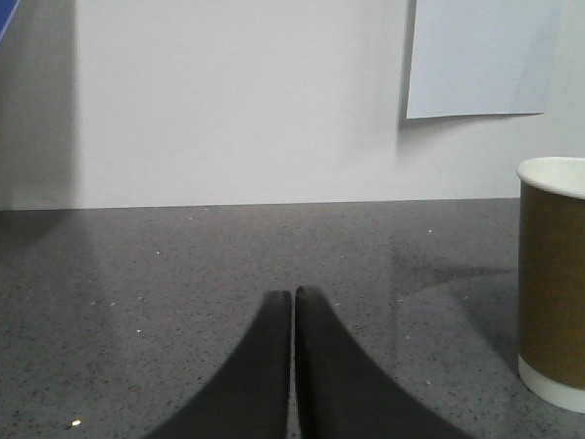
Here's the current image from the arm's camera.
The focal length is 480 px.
the cup at column 567, row 284 ↔ pixel column 482, row 338 distance: 9.7 centimetres
farther from camera (pixel column 580, row 80 vs the cup at column 567, row 284): Pixel column 580, row 80
pixel column 183, row 385 depth value: 30.7 centimetres
